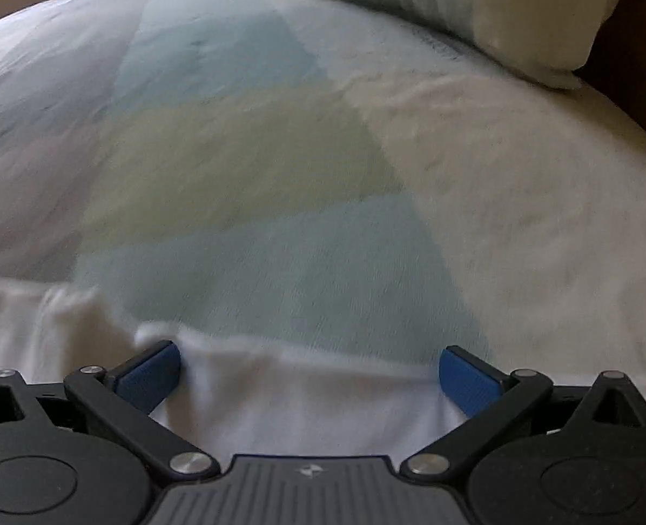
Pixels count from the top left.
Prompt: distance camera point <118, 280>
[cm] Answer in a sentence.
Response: Measured from the camera, point <118, 280> is 15.8 cm away.

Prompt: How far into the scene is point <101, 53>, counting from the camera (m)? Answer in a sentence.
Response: The camera sees point <101, 53> at a depth of 0.343 m.

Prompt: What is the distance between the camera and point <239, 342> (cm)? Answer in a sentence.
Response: The z-distance from the camera to point <239, 342> is 14.4 cm.

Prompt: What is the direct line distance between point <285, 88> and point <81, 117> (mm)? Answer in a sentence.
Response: The distance from point <285, 88> to point <81, 117> is 157 mm.

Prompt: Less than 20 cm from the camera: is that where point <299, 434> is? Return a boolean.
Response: True

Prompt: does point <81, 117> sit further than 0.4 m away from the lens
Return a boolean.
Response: False

